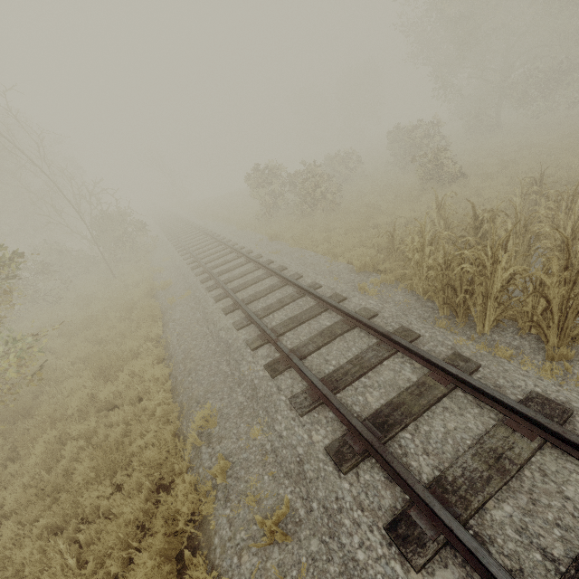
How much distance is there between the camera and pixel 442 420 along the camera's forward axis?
3660 mm

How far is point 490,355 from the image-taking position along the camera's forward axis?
14.3ft

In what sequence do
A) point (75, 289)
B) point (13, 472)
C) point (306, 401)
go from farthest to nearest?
point (75, 289) → point (13, 472) → point (306, 401)

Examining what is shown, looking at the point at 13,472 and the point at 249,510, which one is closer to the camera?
the point at 249,510

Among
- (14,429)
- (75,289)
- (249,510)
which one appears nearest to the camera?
(249,510)

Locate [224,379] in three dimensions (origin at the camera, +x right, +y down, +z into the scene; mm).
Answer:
(-1280, 1781, 5727)

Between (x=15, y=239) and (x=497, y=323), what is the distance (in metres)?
27.3

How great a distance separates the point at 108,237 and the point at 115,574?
57.9 ft

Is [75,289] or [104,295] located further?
[75,289]

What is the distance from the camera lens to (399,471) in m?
3.06

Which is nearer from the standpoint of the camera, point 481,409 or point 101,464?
point 481,409

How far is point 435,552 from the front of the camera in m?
2.58

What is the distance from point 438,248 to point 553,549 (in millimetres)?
4766

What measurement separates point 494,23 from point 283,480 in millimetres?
26738

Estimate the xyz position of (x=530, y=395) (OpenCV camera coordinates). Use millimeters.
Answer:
(2964, 1307, 3559)

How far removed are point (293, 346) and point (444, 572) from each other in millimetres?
3776

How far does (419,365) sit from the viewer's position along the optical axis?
450 centimetres

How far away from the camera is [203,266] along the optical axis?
11914 millimetres

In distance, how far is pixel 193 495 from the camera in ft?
12.2

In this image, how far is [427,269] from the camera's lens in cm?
631

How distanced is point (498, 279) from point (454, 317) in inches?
48.3

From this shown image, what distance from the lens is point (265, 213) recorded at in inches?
710

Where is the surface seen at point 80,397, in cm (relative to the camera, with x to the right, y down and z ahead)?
(-497, 257, 687)
